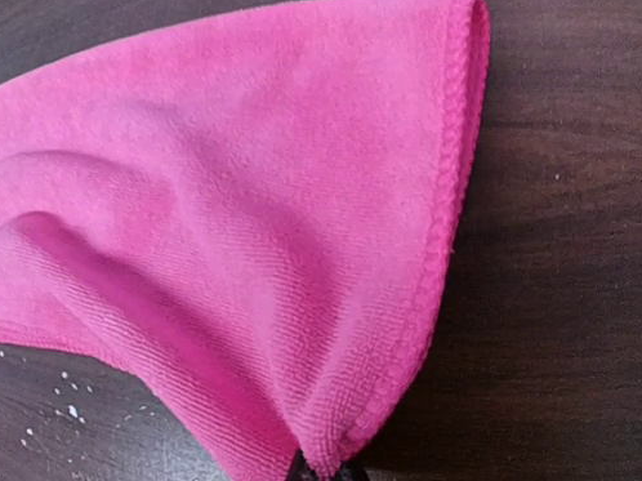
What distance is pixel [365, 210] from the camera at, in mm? 117 mm
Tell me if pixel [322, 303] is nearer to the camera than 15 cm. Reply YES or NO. YES
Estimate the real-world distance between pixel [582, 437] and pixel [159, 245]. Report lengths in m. 0.141 m
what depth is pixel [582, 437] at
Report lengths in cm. 9.6 cm
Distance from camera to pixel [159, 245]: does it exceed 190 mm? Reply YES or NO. NO
